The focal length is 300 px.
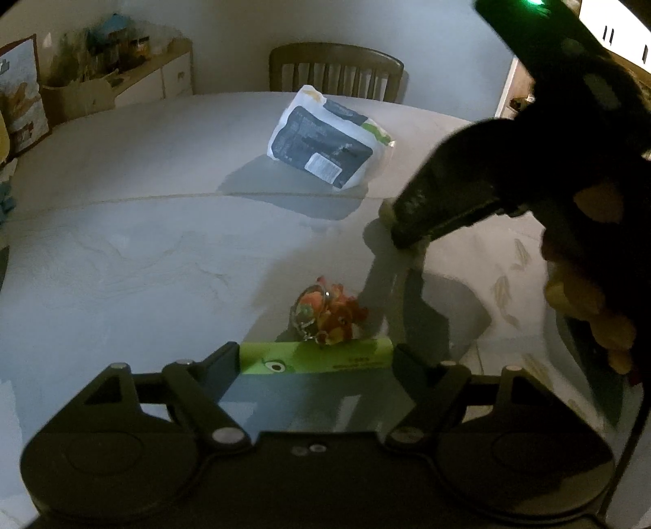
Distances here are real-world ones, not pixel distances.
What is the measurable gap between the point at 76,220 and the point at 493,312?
37.6 centimetres

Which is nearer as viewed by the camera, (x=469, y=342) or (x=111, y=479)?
(x=111, y=479)

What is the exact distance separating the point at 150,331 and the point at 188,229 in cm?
9.2

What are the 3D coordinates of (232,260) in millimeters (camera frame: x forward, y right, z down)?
(207, -62, -13)

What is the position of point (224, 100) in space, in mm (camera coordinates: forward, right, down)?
(412, -154, -287)

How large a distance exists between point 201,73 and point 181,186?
0.97 metres

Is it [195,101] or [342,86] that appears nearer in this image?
[195,101]

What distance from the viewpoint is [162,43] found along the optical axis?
0.68 m

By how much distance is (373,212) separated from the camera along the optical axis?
0.837 feet

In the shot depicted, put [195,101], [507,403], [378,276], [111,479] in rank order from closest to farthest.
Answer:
[111,479] < [507,403] < [378,276] < [195,101]

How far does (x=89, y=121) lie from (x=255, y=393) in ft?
1.89

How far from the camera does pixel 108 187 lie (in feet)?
0.83

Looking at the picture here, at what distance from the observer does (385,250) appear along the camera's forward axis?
22.8 centimetres

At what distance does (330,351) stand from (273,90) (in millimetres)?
985

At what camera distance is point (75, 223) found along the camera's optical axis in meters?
0.22

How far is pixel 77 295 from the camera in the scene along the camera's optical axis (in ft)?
0.57

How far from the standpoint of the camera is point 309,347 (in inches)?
6.07

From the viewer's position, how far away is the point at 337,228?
238 mm

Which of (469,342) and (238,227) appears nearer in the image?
(469,342)

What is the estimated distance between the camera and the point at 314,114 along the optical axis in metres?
0.25

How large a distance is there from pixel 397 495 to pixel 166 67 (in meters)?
0.98

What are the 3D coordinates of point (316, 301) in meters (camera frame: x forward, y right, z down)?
(0.166, -0.002, 0.012)

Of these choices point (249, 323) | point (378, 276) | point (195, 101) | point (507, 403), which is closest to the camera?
point (507, 403)
